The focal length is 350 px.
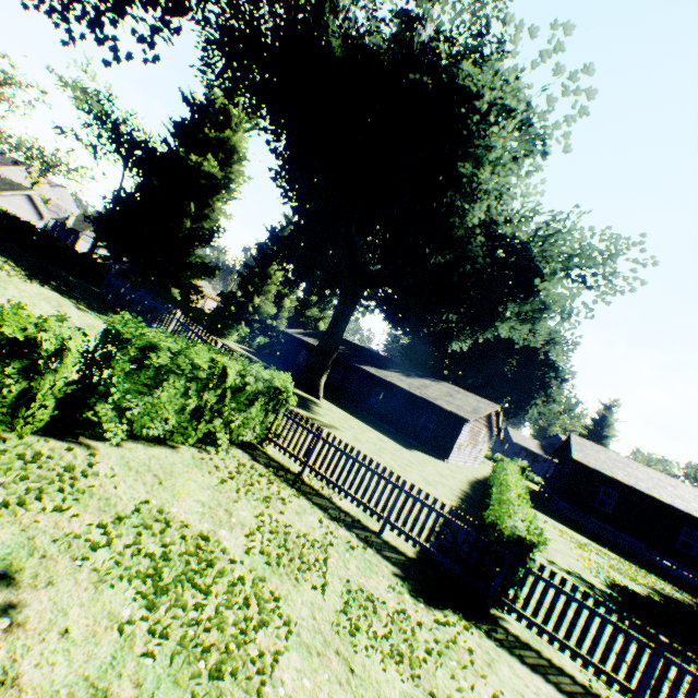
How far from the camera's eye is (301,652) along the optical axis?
4.02 metres

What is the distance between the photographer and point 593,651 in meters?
6.34

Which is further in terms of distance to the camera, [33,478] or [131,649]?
[33,478]

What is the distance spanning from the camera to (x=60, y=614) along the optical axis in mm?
3188

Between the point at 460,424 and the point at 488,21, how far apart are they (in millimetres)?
25125

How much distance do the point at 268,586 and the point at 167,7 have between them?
24.6 meters

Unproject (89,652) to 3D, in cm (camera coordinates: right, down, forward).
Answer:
(-223, 262, 301)

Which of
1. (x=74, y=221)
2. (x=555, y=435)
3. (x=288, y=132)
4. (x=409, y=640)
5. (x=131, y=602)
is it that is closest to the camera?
(x=131, y=602)

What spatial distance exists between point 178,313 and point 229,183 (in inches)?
1139

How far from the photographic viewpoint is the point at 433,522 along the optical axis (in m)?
7.88

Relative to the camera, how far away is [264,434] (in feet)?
33.2

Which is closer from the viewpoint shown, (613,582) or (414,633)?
(414,633)

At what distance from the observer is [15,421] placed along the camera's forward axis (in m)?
5.18

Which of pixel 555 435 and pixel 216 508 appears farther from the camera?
pixel 555 435

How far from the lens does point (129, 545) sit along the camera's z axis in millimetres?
4270

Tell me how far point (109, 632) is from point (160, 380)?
4159 mm

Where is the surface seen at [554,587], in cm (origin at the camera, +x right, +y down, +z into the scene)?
(397, 460, 674)

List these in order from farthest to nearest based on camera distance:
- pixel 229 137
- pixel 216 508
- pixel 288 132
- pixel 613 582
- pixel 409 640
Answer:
pixel 229 137
pixel 288 132
pixel 613 582
pixel 216 508
pixel 409 640

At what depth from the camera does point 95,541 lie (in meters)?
4.07

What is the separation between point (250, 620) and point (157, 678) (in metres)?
1.12

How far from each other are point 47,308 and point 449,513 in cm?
1111

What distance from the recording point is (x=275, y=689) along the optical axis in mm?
3461

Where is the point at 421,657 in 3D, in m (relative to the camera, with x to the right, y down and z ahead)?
(1.01, 4.31, 4.88)
